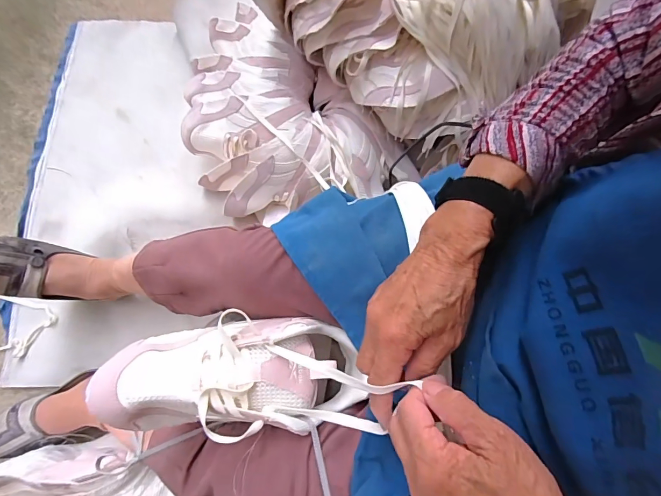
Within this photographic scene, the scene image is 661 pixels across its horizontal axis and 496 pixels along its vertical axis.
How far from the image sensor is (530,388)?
0.29 meters

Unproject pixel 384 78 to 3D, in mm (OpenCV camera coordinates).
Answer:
(80, -250, 566)

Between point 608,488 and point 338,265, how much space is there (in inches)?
9.62

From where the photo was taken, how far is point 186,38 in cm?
82.0

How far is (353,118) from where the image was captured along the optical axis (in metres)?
0.65

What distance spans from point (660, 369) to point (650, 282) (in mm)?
50

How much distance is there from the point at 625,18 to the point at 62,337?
0.85 m

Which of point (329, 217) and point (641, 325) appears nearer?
point (641, 325)

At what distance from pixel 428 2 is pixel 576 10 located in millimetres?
226

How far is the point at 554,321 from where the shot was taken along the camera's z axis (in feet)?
0.89

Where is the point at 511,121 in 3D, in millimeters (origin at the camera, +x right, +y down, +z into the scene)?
(134, -93, 283)

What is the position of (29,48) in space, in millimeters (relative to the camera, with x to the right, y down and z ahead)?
(-657, -436, 835)

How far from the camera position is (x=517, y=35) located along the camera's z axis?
0.48 m

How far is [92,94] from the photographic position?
0.80m

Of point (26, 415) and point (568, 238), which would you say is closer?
point (568, 238)

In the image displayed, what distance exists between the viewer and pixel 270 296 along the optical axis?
1.206 ft

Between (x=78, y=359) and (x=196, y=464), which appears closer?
(x=196, y=464)

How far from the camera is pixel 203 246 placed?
443 mm

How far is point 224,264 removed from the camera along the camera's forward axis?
0.39m

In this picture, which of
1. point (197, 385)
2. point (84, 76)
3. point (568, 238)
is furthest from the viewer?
point (84, 76)

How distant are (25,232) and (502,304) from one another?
81.9cm

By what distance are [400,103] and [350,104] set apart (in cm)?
12.3

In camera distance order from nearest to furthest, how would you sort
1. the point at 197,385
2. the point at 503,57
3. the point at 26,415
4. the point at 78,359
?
the point at 197,385, the point at 503,57, the point at 26,415, the point at 78,359
